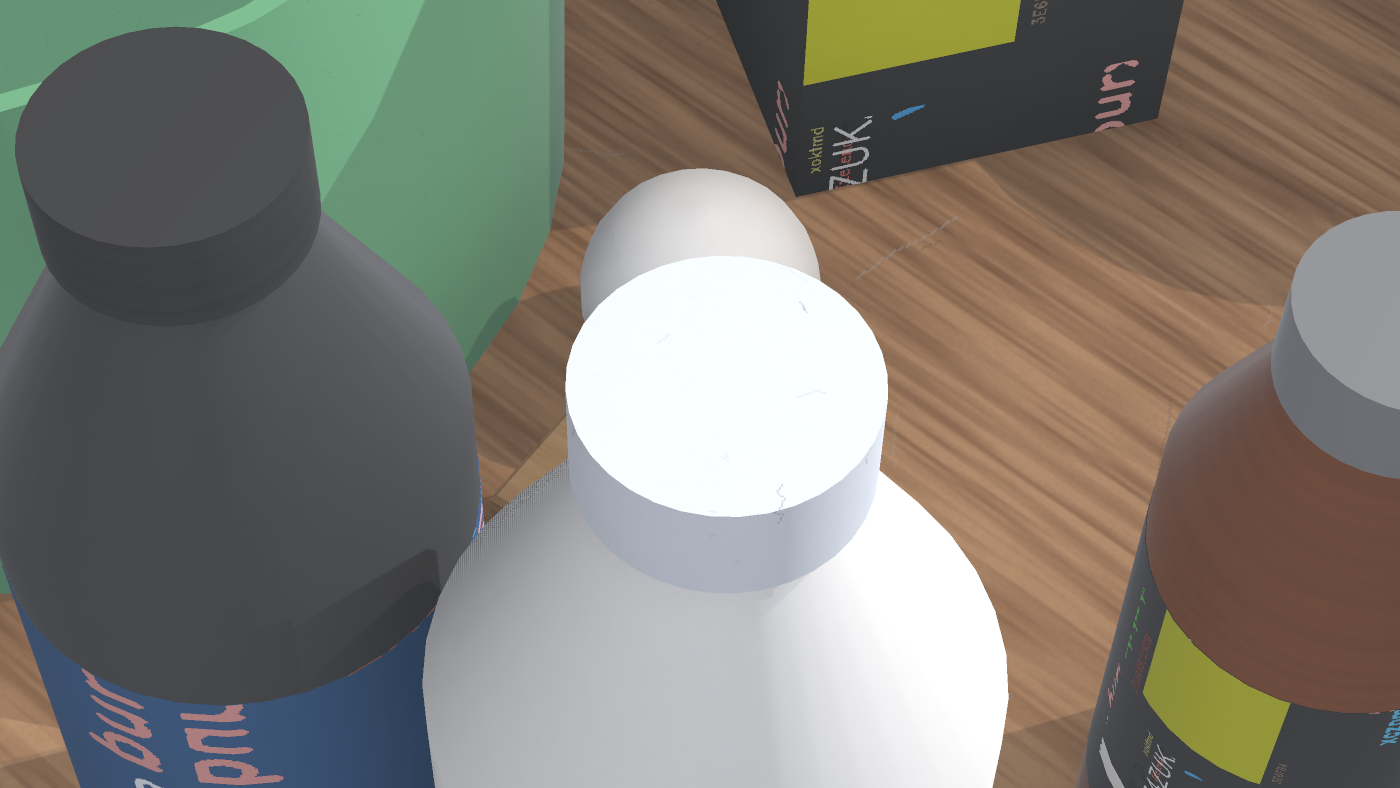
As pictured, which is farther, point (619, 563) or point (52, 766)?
point (52, 766)

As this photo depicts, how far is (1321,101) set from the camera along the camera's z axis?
0.51m

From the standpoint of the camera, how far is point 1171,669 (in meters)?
0.36

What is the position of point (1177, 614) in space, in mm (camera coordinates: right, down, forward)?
(61, 28, 356)

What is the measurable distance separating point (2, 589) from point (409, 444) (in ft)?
0.51

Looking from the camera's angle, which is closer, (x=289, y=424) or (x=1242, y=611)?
(x=289, y=424)

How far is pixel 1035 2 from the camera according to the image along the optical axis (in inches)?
18.58

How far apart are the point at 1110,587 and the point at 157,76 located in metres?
0.21

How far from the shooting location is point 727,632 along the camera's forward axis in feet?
0.87

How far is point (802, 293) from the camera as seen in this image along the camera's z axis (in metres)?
0.26

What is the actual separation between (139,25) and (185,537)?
0.759ft

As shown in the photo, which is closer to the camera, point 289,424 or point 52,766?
point 289,424

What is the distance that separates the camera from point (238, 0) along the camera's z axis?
1.698 ft

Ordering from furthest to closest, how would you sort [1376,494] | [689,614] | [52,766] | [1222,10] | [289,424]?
[1222,10] → [52,766] → [1376,494] → [289,424] → [689,614]

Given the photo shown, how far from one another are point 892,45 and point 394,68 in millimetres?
108

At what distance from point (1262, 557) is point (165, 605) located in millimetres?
132

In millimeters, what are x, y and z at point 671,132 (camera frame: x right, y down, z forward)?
(-5, -48, 505)

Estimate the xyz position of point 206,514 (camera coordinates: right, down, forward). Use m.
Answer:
(-0.054, 0.013, 0.302)

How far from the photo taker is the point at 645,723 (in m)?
0.27

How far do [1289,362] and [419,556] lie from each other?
0.341ft

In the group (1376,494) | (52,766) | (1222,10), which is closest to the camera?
(1376,494)

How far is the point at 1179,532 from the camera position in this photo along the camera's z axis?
0.35m

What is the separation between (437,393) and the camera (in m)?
0.32
